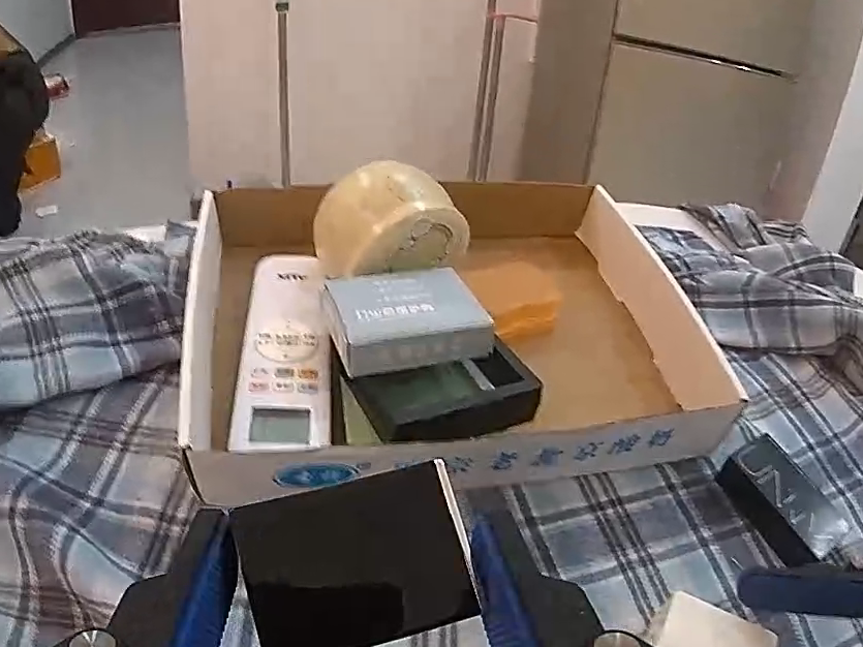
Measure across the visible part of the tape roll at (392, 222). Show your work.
Real span ≈ 7.1 cm
Edges: (312, 226), (458, 209)
Span in pixels = √((458 − 312)² + (226 − 209)²) = 147 px
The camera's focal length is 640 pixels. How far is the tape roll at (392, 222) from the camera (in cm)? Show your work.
Depth = focal length × real span / span in pixels = 640 × 7.1 / 147 = 30.9 cm
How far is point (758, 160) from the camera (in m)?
1.26
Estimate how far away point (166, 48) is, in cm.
326.0
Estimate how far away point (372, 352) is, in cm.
25.4
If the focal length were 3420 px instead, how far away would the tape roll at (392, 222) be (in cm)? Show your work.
Depth = focal length × real span / span in pixels = 3420 × 7.1 / 147 = 165.2 cm
